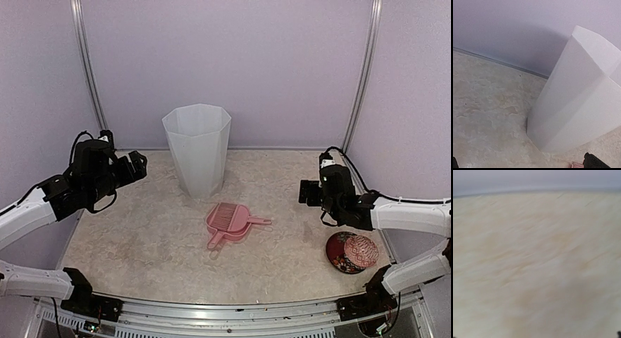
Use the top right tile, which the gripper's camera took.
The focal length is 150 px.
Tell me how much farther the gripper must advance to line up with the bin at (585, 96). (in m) The bin at (585, 96) is 0.118 metres ahead.
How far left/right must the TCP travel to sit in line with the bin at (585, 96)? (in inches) That's 3.9 inches right.
